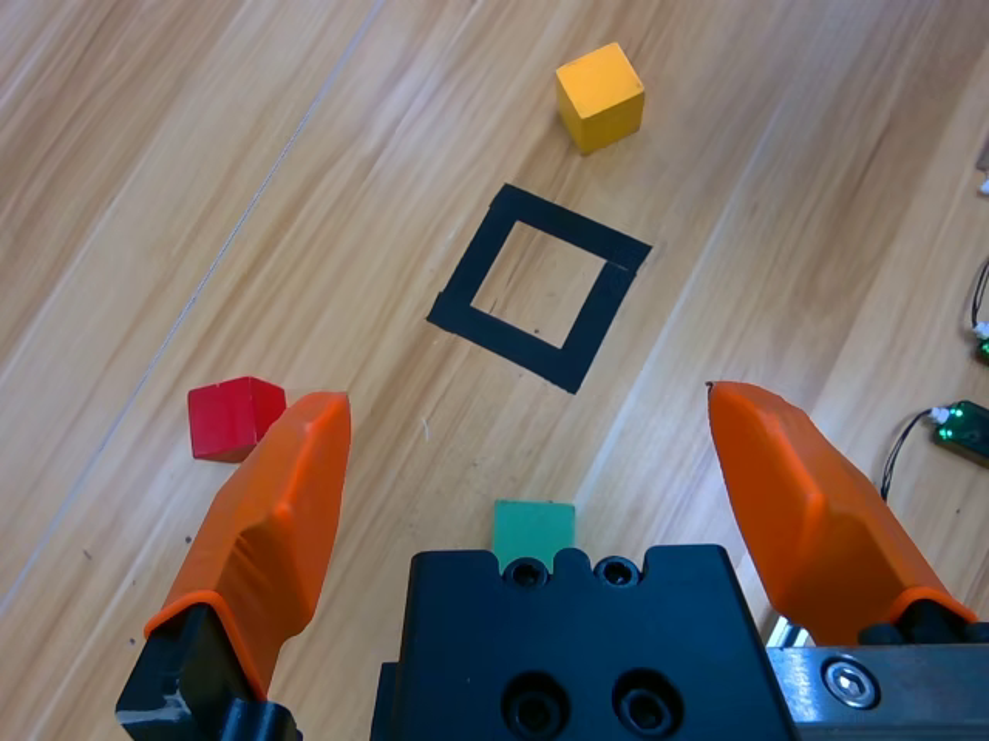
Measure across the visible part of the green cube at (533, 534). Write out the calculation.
Real span ≈ 4.0 cm
Opposite edges: (492, 534), (574, 534)
Apparent span = 574 - 492 = 82 px
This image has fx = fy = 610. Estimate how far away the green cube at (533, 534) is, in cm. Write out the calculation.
Depth = focal length · real span / apparent span = 610 · 4.0 / 82 = 29.8 cm
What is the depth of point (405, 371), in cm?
37.3
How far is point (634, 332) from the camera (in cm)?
35.5
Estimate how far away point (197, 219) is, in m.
0.422
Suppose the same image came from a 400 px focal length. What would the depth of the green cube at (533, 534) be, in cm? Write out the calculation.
Depth = focal length · real span / apparent span = 400 · 4.0 / 82 = 19.5 cm
